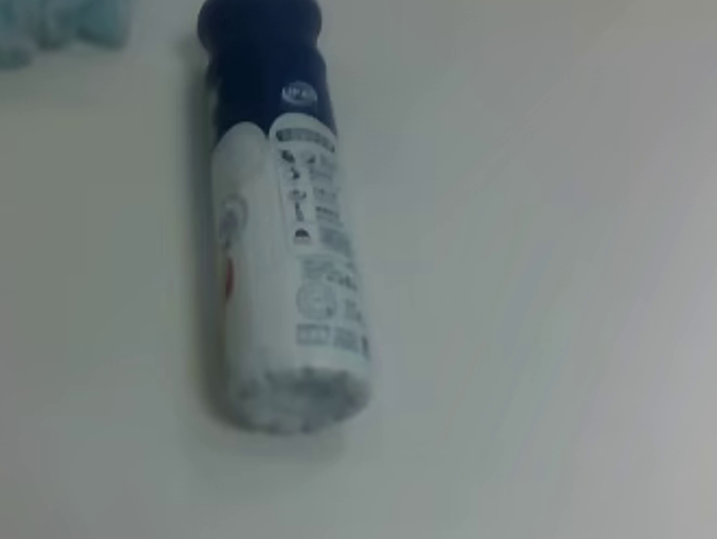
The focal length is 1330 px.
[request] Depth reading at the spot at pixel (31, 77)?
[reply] 523 millimeters
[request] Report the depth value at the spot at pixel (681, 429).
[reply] 452 millimeters
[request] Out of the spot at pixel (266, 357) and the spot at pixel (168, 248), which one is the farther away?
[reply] the spot at pixel (168, 248)
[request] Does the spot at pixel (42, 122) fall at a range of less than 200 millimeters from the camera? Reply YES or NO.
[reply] NO
